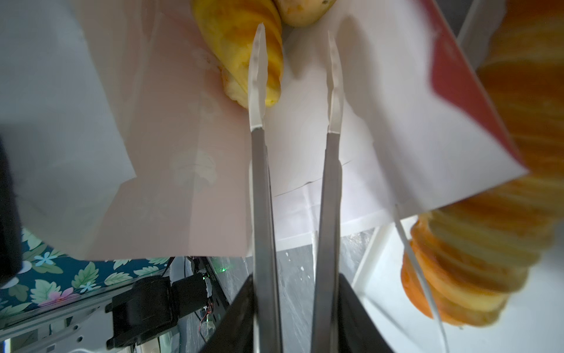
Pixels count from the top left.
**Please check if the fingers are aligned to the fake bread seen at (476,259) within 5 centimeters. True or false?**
false

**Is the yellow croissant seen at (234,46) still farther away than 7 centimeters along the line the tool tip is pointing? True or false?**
true

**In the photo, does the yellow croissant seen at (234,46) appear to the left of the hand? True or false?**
true

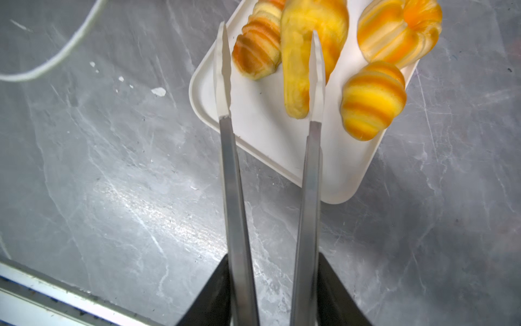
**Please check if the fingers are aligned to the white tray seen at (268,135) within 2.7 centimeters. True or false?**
true

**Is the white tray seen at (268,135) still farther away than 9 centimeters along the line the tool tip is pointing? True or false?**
true

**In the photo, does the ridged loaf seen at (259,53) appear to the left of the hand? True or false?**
true

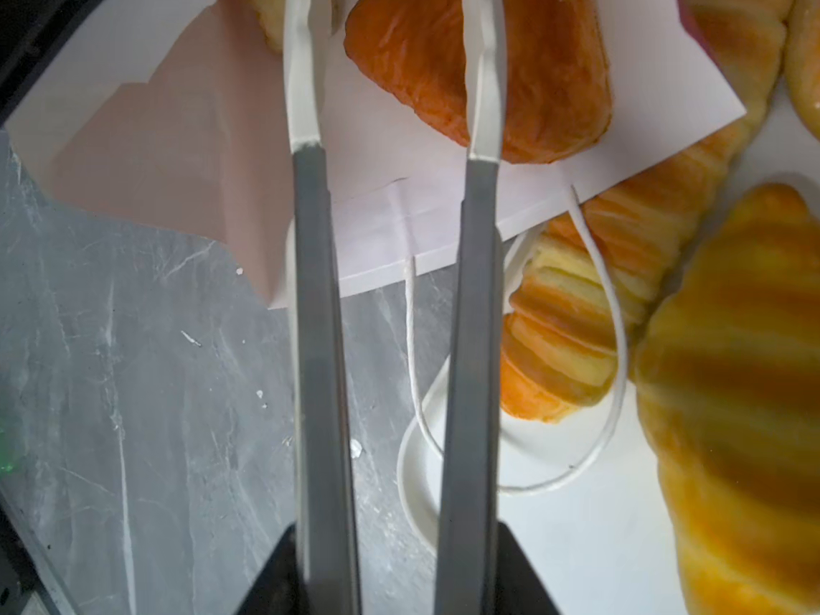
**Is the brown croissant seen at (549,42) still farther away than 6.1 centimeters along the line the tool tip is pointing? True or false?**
true

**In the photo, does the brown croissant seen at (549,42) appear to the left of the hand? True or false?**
false

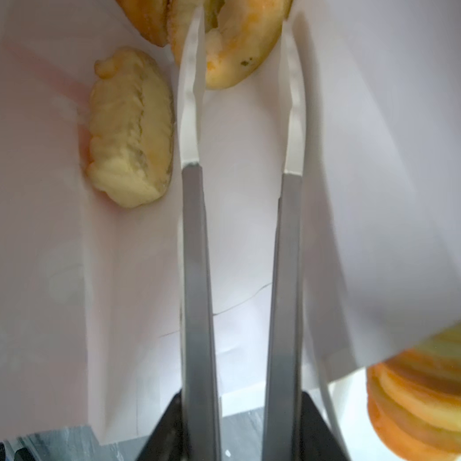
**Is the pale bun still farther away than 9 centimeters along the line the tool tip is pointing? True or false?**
true

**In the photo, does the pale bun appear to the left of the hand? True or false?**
true

